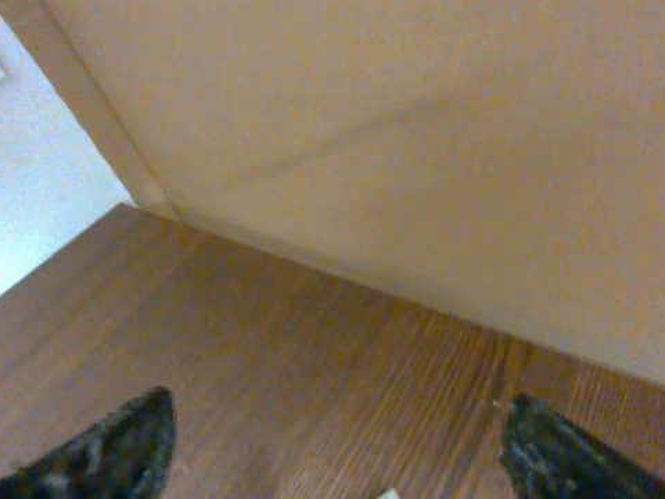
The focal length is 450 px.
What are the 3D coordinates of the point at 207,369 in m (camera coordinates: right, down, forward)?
(-0.082, 0.079, 0.297)

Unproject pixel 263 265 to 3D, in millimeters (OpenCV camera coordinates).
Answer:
(-54, 13, 358)

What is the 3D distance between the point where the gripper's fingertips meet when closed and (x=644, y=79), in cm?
15.1

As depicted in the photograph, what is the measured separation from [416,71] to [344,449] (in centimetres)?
19.3

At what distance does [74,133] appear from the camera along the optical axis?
42.5 centimetres

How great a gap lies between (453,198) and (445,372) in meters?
0.10

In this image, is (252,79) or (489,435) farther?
(252,79)

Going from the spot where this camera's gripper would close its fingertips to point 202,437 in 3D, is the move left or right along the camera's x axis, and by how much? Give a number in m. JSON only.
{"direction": "left", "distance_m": 0.078}

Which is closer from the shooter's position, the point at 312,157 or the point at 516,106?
the point at 516,106

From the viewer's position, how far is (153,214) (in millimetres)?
450

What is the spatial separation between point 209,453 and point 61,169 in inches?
12.38

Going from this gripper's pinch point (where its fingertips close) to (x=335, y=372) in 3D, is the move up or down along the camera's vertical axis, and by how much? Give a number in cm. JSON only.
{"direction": "down", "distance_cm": 3.9}

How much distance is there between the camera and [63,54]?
0.39 meters

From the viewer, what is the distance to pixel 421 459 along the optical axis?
0.738ft

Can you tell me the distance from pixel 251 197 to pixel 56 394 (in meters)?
0.20

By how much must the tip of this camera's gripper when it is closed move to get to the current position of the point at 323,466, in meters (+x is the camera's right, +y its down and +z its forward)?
(-0.007, 0.078, 0.139)

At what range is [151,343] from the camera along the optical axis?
0.33m

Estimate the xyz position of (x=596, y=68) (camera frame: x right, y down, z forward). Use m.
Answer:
(0.095, -0.065, 0.157)

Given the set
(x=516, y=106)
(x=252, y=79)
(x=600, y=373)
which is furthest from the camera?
(x=252, y=79)

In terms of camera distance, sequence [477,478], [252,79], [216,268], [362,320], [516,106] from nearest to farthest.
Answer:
[516,106] → [477,478] → [252,79] → [362,320] → [216,268]

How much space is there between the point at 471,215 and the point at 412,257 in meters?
0.06

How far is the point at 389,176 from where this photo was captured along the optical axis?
25.7 cm

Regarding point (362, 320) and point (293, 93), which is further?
point (362, 320)

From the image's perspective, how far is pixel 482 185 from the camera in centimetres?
22.1

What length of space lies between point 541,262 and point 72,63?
1.339 ft

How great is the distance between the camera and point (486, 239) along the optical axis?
9.57 inches

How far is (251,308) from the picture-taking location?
327mm
